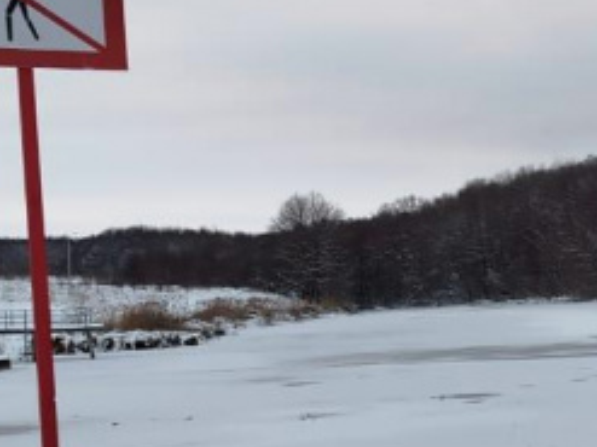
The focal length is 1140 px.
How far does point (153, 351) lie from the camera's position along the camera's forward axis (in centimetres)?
4190

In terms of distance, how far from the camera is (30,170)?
154 inches

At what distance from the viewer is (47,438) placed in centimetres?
380

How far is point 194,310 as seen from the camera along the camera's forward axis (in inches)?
2727

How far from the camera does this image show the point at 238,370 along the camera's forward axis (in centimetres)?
2904

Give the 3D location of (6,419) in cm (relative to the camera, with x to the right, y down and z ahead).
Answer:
(-490, 334, 1982)

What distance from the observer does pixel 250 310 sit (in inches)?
2902

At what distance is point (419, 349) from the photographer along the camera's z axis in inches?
1371

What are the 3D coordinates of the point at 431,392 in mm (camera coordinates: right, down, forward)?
(2382, 3011, 19985)

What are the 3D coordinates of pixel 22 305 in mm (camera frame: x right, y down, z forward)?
(-17175, 5250, 73856)

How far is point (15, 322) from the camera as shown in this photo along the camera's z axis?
187 ft

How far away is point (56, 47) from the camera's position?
399 centimetres
